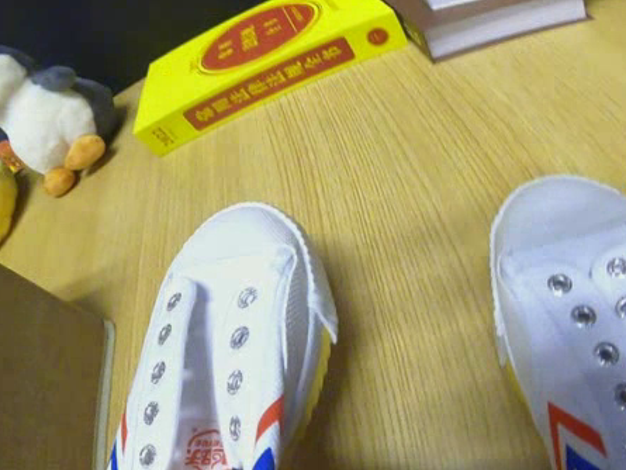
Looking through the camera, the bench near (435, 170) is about 264 millimetres away.
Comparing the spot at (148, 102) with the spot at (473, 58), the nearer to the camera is the spot at (473, 58).
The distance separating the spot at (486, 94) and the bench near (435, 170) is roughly 86 millimetres.
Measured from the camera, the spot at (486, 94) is 289 millimetres away.
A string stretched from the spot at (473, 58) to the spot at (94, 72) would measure 581 millimetres.
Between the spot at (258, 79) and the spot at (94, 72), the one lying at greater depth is the spot at (94, 72).
